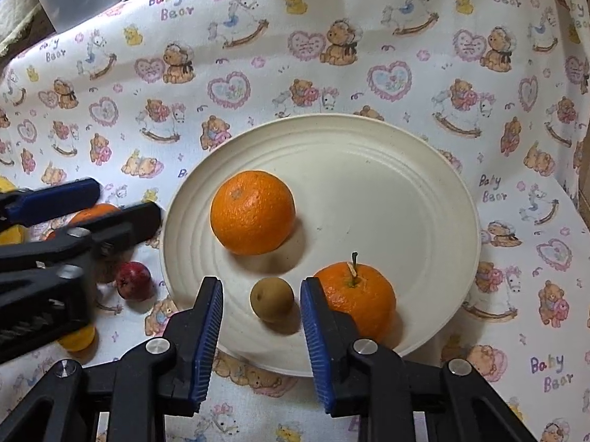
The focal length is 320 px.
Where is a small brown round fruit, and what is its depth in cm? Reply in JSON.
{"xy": [272, 295], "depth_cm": 15.2}
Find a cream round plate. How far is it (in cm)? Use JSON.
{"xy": [372, 190], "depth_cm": 20.8}
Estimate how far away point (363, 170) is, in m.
0.221
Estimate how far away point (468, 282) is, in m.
0.132
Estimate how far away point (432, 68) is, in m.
0.204
